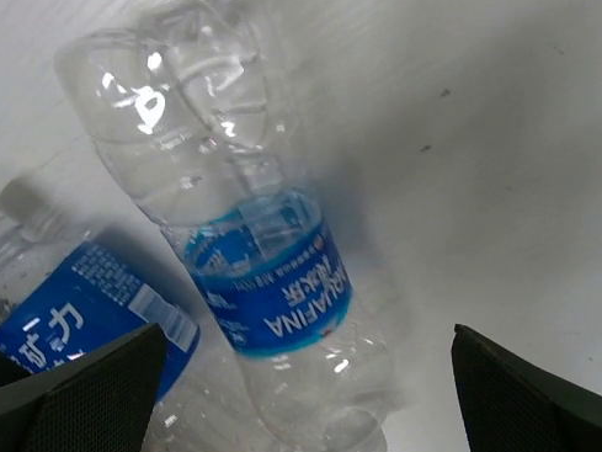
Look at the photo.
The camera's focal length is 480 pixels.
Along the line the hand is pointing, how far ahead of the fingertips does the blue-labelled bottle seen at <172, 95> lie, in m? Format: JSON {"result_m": 0.094}
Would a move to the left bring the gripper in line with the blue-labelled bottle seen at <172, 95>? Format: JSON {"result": true}
